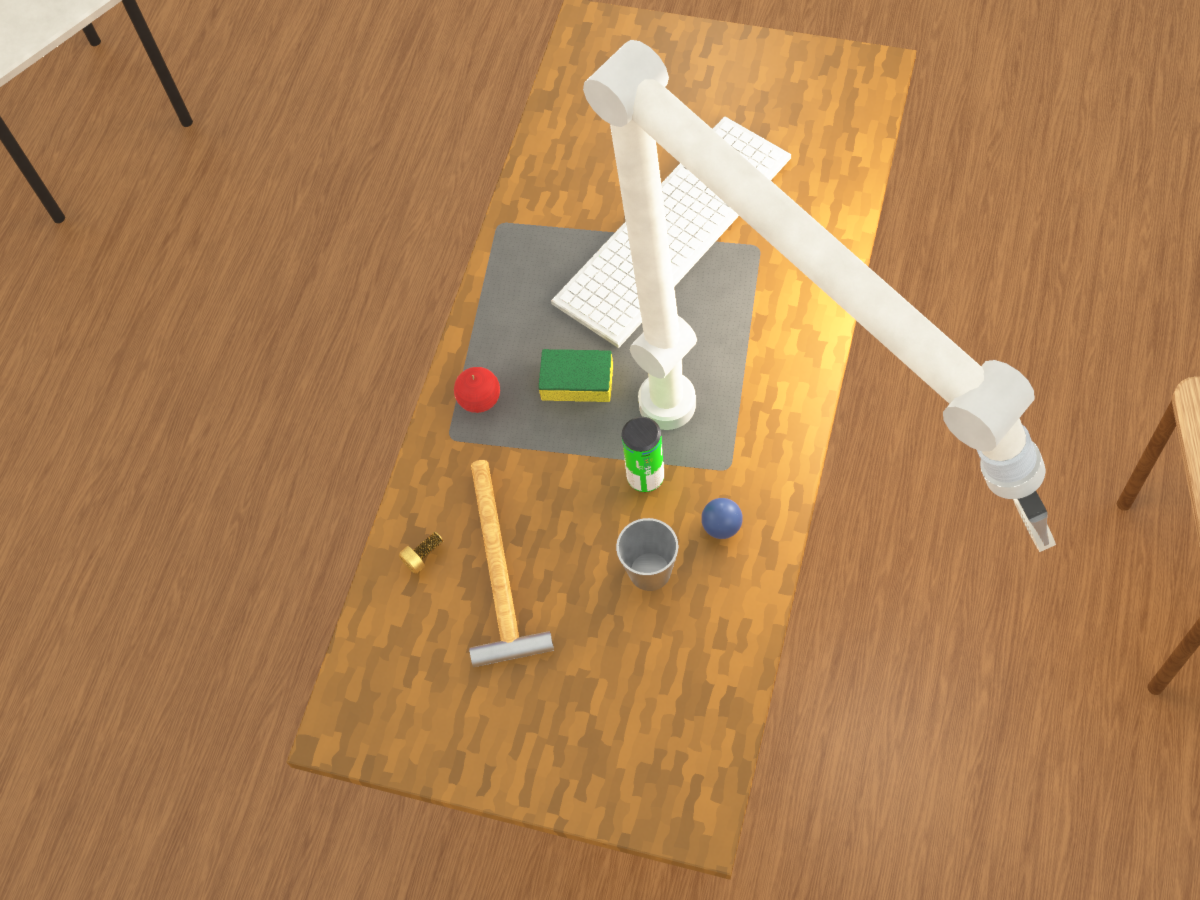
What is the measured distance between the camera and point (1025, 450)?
1559 millimetres

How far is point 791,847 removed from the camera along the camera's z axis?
276.1cm

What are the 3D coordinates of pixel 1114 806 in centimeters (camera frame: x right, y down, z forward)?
(93.2, 64.6, 275.4)

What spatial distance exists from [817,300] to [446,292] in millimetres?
1289

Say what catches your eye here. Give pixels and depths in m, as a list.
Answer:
- can [643,454]: 2.040 m
- bolt [419,552]: 2.101 m

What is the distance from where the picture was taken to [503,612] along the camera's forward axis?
205.3cm

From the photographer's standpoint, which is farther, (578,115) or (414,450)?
(578,115)

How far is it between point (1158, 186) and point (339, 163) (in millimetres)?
1858

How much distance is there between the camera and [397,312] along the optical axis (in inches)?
132.12

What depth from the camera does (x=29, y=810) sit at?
9.499 ft

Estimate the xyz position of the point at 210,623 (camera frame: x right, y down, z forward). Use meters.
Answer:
(-0.780, 0.348, 3.046)

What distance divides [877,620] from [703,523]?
3.218ft

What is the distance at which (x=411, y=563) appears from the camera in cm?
208.6

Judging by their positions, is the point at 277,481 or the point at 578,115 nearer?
the point at 578,115

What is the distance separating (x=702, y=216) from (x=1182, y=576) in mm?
1293

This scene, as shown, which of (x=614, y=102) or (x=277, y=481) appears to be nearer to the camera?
(x=614, y=102)

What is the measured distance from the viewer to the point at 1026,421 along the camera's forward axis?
3122mm

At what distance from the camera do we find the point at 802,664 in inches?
114.90
